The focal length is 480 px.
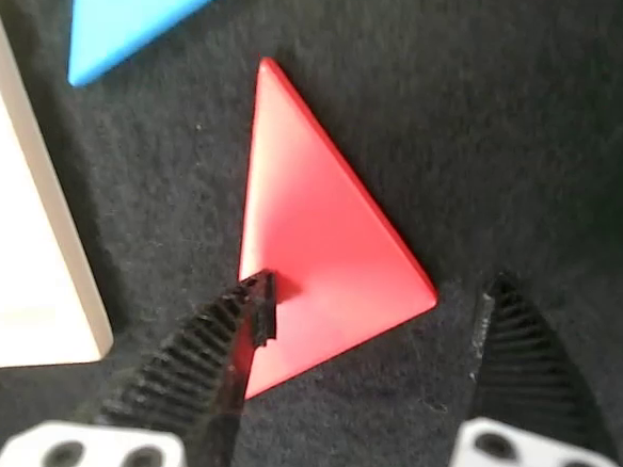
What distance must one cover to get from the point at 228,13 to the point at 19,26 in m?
0.047

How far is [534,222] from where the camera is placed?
0.114 m

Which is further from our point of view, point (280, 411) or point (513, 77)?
point (280, 411)

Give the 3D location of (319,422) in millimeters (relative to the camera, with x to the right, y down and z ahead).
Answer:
(2, 56, 147)

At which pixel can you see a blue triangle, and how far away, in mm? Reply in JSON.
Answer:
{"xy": [142, 15], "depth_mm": 95}

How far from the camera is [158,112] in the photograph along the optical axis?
11.0 cm

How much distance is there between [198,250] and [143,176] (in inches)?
0.90

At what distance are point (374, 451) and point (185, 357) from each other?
0.081m

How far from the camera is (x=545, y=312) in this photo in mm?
125

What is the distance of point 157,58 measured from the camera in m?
0.105

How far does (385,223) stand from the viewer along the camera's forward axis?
0.377 ft

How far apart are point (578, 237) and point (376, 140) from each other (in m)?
0.053

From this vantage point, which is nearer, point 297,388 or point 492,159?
point 492,159

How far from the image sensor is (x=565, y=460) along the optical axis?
74 mm

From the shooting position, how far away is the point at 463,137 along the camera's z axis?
107 mm

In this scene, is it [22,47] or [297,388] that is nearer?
[22,47]

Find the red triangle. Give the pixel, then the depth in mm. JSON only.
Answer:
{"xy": [317, 239], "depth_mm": 118}

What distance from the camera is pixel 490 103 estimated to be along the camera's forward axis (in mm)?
104

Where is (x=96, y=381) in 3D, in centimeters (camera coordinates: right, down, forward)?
(-6.5, 4.5, 14.7)
